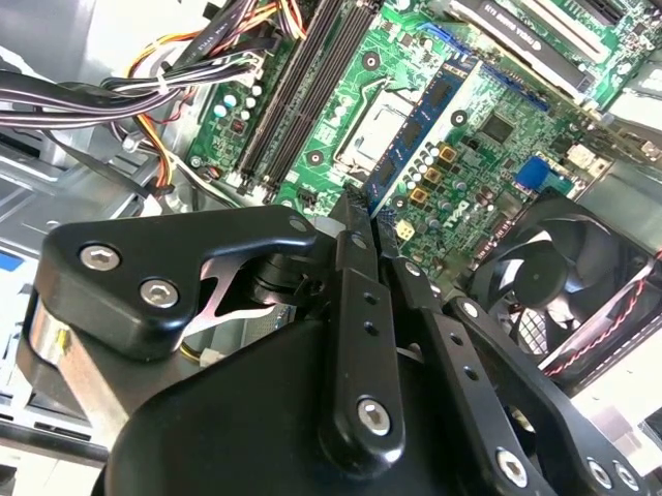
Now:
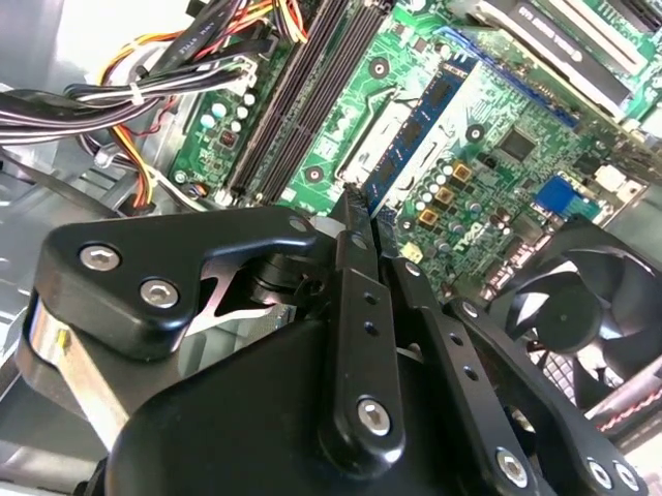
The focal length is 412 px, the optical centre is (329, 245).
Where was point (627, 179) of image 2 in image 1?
[596, 156]
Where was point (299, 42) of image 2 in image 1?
[299, 39]
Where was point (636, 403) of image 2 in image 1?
[592, 341]
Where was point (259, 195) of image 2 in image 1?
[266, 177]
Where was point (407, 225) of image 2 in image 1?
[400, 204]
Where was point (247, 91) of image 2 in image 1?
[255, 83]
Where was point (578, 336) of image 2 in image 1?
[547, 291]
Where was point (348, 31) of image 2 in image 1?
[342, 28]
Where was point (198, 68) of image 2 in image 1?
[213, 63]
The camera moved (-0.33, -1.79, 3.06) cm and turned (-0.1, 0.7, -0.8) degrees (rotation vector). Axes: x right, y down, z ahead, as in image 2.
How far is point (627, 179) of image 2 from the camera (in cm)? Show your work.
Match in image 1: (596, 156)
Lens distortion: small
Without the rotation = (596, 156) rotated by (0.1, -0.7, 0.8) degrees = (590, 160)
Shift in x = 590 - 627 = -37 px
Pixels from centre = 590 - 329 = 261 px
Depth = (focal length * move right - pixels from centre * move ahead) / shift = (412 * (-0.33) - 261 * 3.06) / (-37) = (-135.96 - 798.66) / (-37) = -934.62 / (-37) = 25.3 cm
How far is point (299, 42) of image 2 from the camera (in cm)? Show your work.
Match in image 1: (299, 39)
Lens distortion: small
Without the rotation = (299, 39) rotated by (0.1, -0.7, 0.8) degrees = (297, 37)
Shift in y = 37 - 42 = -5 px, too small to triangulate
Depth ~ 21.9 cm
